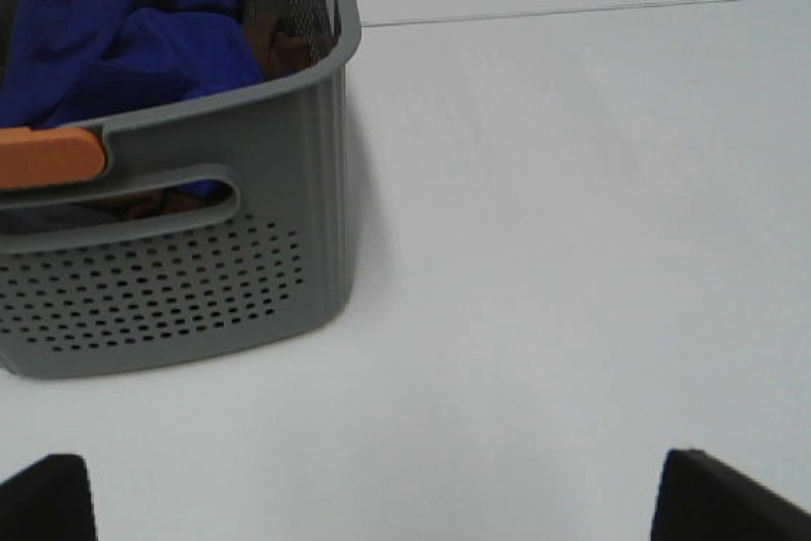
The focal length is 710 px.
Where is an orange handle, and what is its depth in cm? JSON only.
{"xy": [2, 158], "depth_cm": 29.2}
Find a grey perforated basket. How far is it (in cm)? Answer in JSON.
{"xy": [177, 277], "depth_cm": 38.2}
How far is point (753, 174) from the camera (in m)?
0.551
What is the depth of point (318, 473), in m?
0.407
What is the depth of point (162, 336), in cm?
42.2
